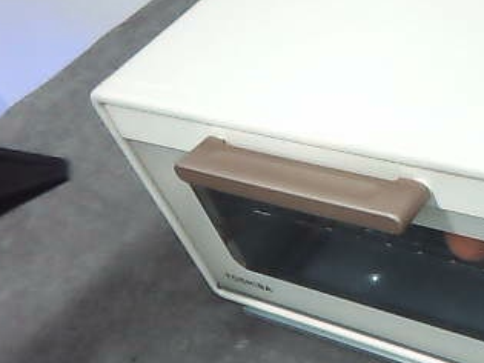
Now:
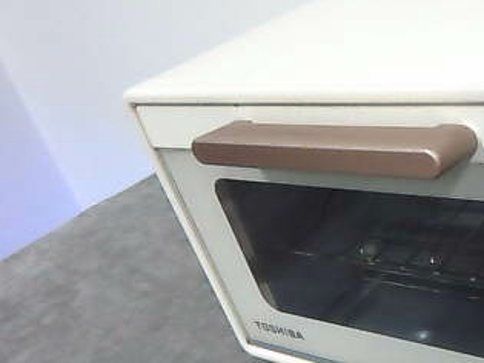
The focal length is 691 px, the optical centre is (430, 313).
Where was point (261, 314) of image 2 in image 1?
[232, 270]
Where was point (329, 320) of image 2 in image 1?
[295, 282]
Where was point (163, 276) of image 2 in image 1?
[113, 194]
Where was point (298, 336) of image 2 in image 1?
[266, 288]
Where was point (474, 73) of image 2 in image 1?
[426, 136]
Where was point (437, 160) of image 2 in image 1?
[399, 222]
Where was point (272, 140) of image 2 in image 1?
[252, 176]
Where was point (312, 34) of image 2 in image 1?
[265, 25]
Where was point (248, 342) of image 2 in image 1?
[218, 287]
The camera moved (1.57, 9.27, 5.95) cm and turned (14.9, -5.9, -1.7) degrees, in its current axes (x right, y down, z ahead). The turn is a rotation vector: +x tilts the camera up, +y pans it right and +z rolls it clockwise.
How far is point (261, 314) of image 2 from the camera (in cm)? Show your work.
Match in image 1: (232, 270)
Lens distortion: small
With the camera's turn undone = (232, 270) rotated by (-14.9, 5.9, 1.7) degrees = (303, 446)
Disparity in y = 446 - 314 = 132 px
Pixels from centre = 446 - 313 = 133 px
Depth = (focal length * move down - pixels from centre * move ahead) / disparity = (691 * 9.27 - 133 * 5.95) / 132 = (6405.57 - 791.35) / 132 = 5614.22 / 132 = 42.5 cm
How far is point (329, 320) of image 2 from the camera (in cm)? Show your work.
Match in image 1: (295, 282)
Lens distortion: small
With the camera's turn undone = (295, 282) rotated by (-14.9, 5.9, 1.7) degrees = (364, 460)
Disparity in y = 460 - 320 = 140 px
Pixels from centre = 460 - 313 = 147 px
Depth = (focal length * move down - pixels from centre * move ahead) / disparity = (691 * 9.27 - 147 * 5.95) / 140 = (6405.57 - 874.65) / 140 = 5530.92 / 140 = 39.5 cm
